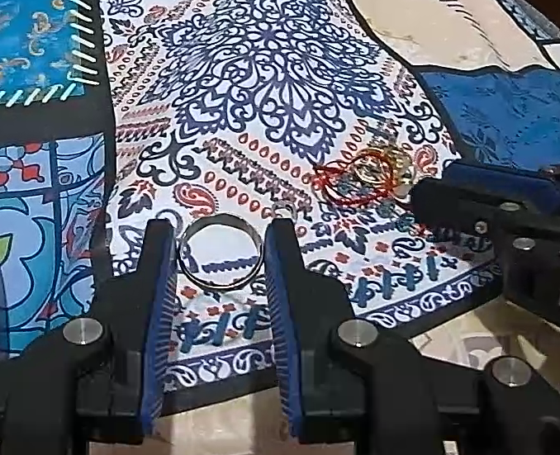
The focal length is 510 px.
camera to the patchwork cloth seen at [254, 64] distance pls
about 224 mm

Is pixel [293, 110] less than 400 mm away from where the picture was taken?
yes

Which of pixel [158, 114] or pixel [196, 444] is the shorter distance from the camera?
pixel [196, 444]

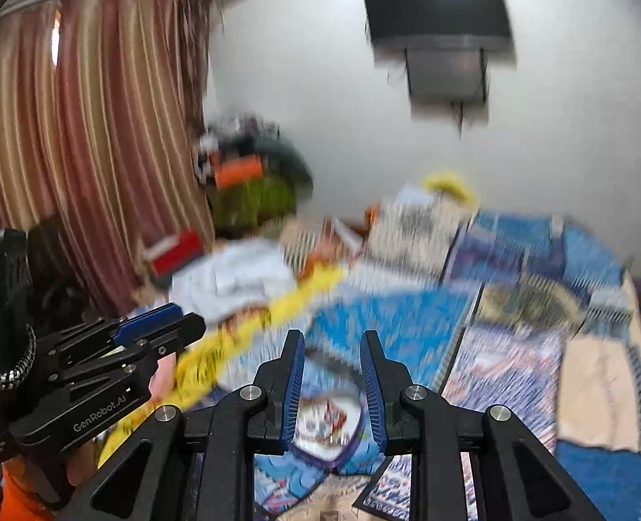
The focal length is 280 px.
camera to the bedspread seen at [395, 315] distance pls
about 436 mm

Is the tray seen at [350, 447] less than 370 mm away from where the picture was taken?
yes

Which of pixel [238, 119] or pixel [558, 344] is the shorter distance from the camera?
pixel [558, 344]

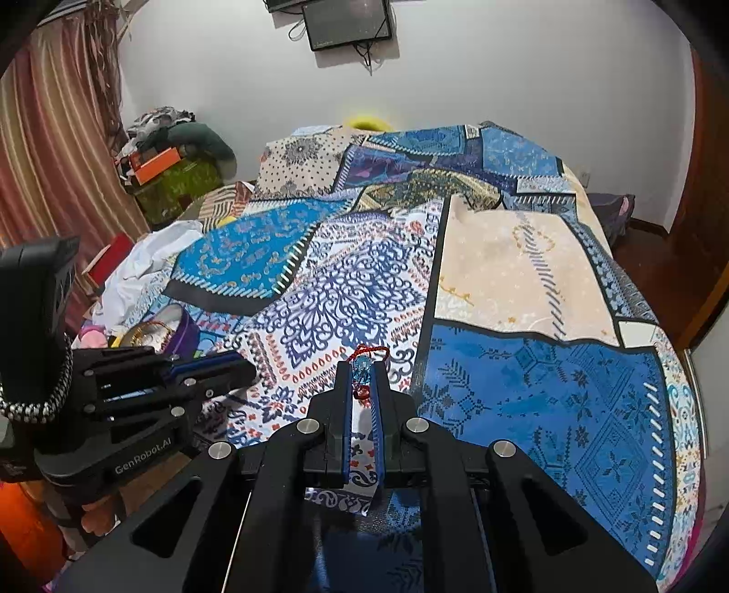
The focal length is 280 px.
camera to the orange box seen at [155, 164] distance pls
about 1113 mm

Is pixel [356, 435] less than 70 mm away from where the picture was taken?
no

Which of pixel [156, 157] or pixel [216, 333] is the shorter distance from the camera?
pixel [216, 333]

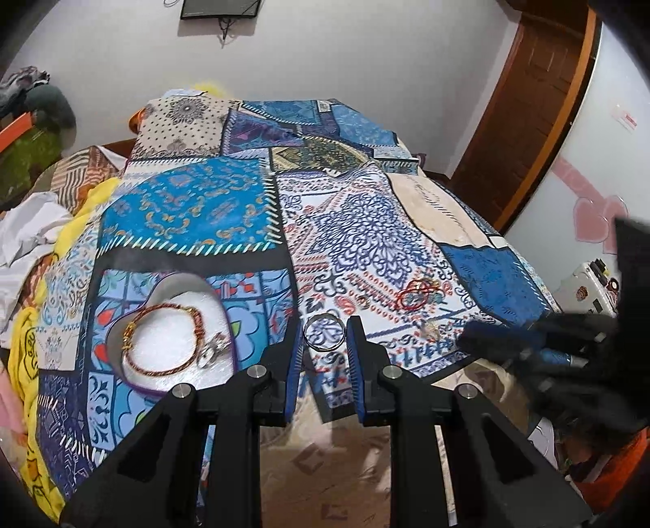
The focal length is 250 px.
camera to the patchwork bedspread seen at [195, 211] distance pls
about 258 mm

Is the heart-shaped box seen at [134, 313] less than 100 mm away from where the picture was taken?
no

Which of pixel [358, 218] or pixel [302, 311] is the shorter distance from the camera?
pixel [302, 311]

